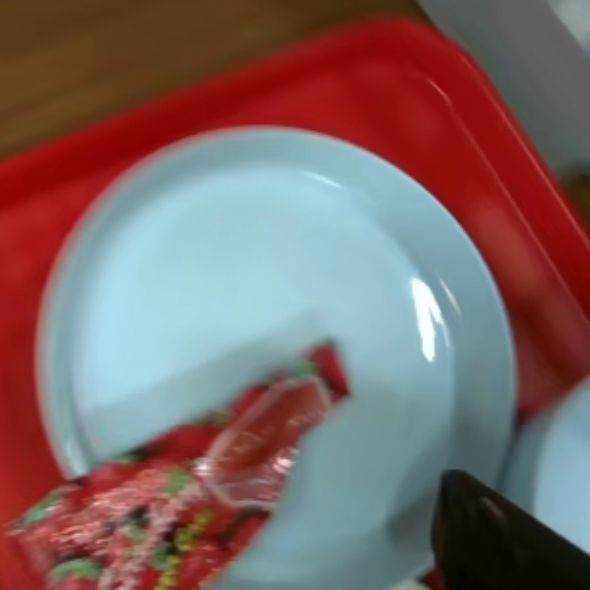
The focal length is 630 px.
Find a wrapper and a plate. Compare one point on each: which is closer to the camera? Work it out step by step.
Wrapper: at (189, 481), depth: about 21.8 cm
Plate: at (246, 277), depth: about 26.6 cm
Comparison: 21.8 < 26.6
Answer: wrapper
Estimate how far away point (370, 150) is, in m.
0.292
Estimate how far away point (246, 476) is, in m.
0.224
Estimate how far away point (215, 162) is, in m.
0.263
